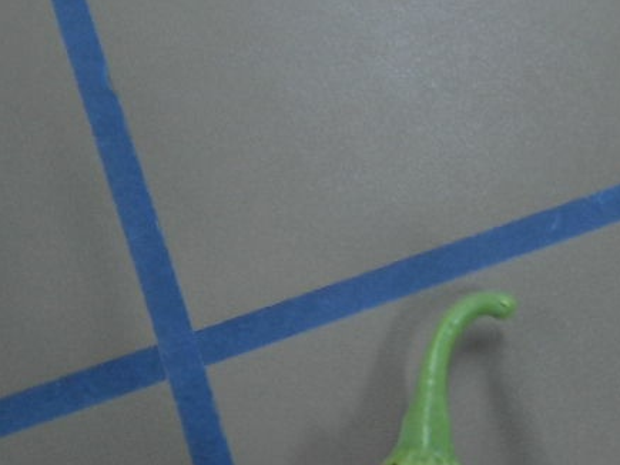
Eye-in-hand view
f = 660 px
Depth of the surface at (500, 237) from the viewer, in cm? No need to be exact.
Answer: 18
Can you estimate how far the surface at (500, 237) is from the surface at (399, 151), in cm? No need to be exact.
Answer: 4
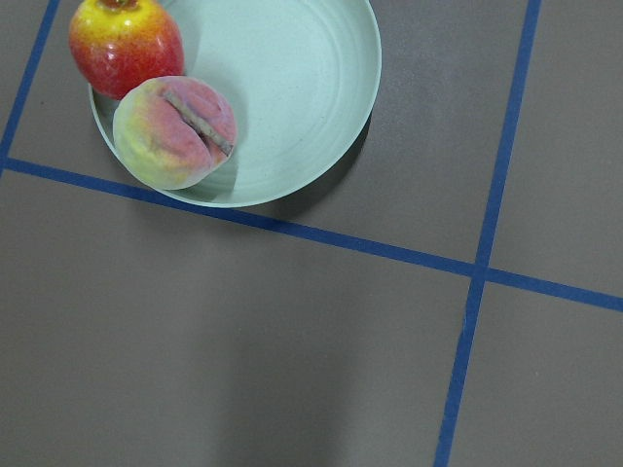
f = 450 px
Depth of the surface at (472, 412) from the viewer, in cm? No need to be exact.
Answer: 33
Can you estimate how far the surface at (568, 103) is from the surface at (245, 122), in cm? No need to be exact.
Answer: 26
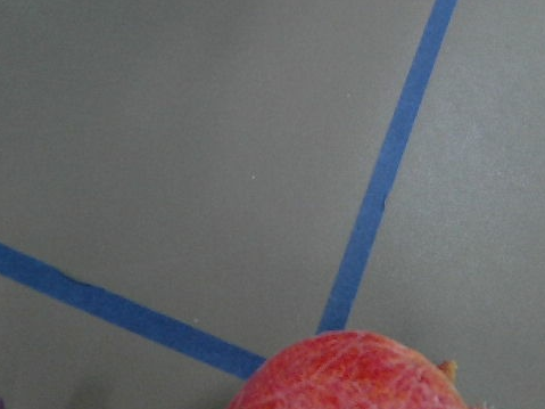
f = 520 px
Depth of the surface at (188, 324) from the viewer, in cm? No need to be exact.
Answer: 20
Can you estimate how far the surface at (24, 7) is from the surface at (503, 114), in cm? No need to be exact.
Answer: 22
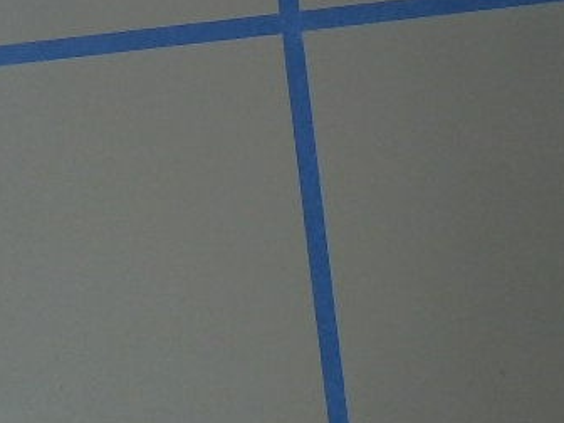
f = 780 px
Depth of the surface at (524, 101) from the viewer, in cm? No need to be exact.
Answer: 39
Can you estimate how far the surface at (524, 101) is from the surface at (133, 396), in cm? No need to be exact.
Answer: 24
